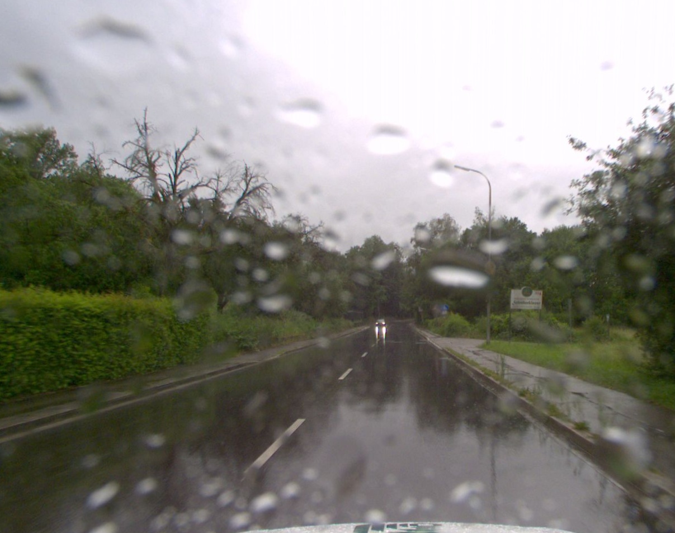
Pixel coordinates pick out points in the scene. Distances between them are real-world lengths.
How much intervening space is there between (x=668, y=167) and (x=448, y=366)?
134 feet

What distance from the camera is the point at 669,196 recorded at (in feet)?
29.4

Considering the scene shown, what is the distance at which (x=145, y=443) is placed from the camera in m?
15.3

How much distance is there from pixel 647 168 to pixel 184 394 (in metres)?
15.2

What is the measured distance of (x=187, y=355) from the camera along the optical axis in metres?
18.6

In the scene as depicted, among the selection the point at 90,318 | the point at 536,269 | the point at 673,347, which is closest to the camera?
the point at 673,347

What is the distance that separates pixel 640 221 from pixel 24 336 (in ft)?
38.2

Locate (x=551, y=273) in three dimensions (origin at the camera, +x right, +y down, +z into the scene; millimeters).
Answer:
(25248, 914, 61512)

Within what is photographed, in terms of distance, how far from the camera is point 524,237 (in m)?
70.5

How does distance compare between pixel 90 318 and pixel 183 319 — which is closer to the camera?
pixel 90 318

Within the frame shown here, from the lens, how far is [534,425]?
7.25 meters

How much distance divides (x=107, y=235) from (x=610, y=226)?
102 ft

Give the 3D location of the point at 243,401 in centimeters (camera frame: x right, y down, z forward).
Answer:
(-548, 812, 3274)

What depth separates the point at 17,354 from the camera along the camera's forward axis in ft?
34.2

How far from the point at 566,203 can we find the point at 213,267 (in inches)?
1131

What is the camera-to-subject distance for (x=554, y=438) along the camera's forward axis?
771 cm

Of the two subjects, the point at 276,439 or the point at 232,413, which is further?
the point at 232,413

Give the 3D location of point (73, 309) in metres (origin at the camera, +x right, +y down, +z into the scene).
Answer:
(-5.67, 0.98, 12.44)

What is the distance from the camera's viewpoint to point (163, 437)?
16.3 metres

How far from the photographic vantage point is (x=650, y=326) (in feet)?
33.8

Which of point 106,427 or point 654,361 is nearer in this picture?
point 654,361

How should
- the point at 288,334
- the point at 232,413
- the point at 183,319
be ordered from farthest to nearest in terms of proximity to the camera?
the point at 288,334 → the point at 232,413 → the point at 183,319

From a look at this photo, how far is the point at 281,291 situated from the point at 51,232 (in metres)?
13.1
